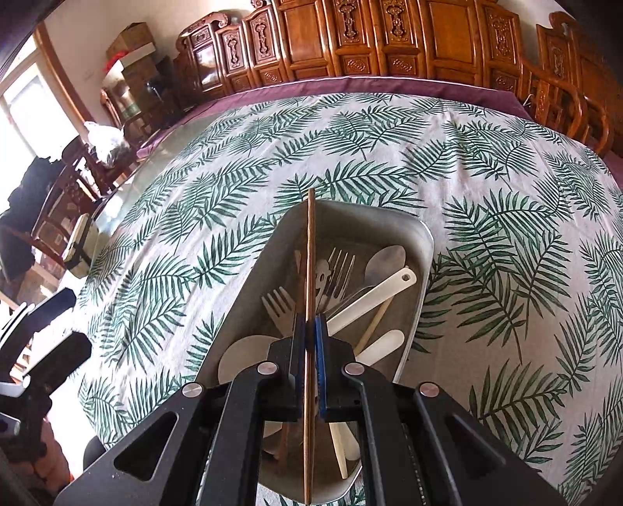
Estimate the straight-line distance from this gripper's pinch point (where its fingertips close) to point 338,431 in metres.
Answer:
0.08

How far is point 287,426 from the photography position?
15.0 centimetres

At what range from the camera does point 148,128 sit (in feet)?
3.76

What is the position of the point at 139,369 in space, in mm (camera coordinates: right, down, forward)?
(-202, 127, 211)

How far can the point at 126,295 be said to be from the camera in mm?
284

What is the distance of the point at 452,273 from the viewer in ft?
0.62

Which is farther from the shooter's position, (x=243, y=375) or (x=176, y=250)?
(x=176, y=250)

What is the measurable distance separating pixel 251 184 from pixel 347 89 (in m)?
0.74

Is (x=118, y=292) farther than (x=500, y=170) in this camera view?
Yes

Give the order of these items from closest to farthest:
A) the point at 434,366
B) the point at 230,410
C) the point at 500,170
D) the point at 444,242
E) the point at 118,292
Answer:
1. the point at 230,410
2. the point at 434,366
3. the point at 444,242
4. the point at 500,170
5. the point at 118,292

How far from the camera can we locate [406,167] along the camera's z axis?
0.27 m

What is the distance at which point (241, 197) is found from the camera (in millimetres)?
318

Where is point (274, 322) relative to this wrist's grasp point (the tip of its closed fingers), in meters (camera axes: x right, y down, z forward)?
(-0.031, 0.014, 0.068)

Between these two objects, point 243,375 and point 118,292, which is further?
point 118,292

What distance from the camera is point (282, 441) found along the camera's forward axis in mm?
142

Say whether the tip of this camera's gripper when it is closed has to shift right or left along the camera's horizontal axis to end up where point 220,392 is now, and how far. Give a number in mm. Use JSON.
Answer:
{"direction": "left", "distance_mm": 33}

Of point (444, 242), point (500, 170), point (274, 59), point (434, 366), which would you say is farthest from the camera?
point (274, 59)

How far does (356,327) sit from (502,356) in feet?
0.43

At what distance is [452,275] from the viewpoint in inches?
7.38

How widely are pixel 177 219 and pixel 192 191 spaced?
0.06m

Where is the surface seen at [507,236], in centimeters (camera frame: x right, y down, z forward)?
(20.7, -2.8, 18.8)

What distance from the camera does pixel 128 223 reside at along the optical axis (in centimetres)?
40.0

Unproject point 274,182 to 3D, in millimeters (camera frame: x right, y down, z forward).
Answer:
(-50, -111, 318)

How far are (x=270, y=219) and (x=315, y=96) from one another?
0.40 meters

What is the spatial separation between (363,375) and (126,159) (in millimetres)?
1871

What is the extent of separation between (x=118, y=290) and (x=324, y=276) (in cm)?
32.9

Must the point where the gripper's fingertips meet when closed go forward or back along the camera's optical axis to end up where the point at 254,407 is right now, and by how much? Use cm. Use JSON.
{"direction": "back", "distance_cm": 6.9}
